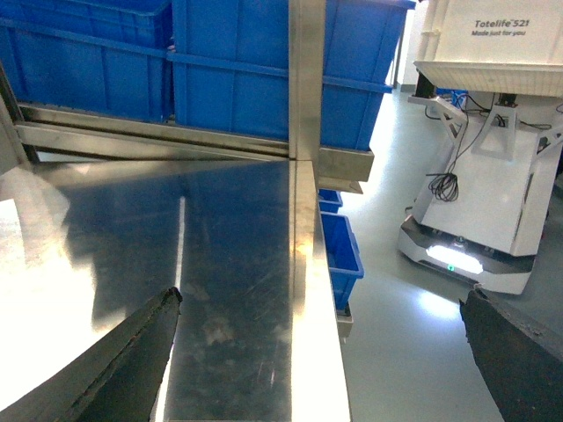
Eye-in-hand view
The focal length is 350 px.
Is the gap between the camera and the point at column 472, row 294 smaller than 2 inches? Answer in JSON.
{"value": false}
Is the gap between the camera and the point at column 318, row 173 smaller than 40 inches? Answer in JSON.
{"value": true}
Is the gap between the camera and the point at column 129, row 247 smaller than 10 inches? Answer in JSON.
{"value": false}
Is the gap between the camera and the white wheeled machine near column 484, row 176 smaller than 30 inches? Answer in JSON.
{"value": false}
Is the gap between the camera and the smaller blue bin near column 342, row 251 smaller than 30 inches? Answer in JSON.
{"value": false}
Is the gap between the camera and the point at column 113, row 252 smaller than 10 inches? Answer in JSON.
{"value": false}
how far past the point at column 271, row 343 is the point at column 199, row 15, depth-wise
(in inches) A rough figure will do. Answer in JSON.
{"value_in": 14}
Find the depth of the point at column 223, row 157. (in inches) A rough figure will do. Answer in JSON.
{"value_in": 30}
